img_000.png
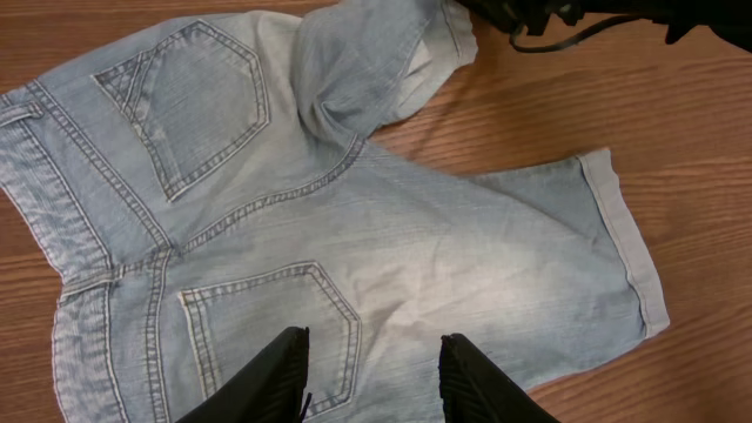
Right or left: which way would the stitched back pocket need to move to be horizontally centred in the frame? Right.
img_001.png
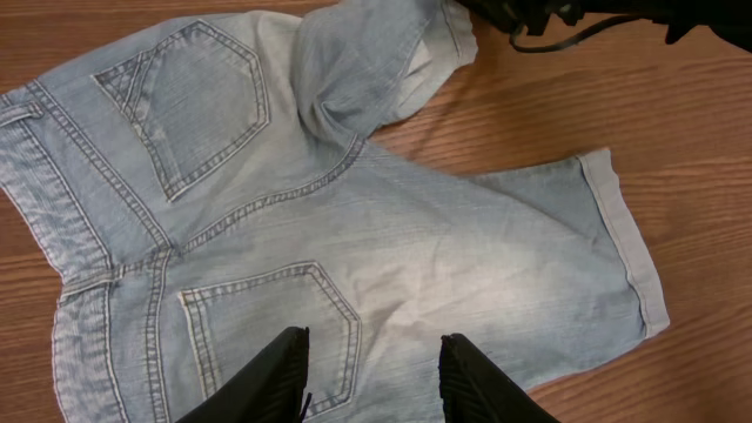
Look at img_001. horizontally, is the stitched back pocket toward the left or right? Left.
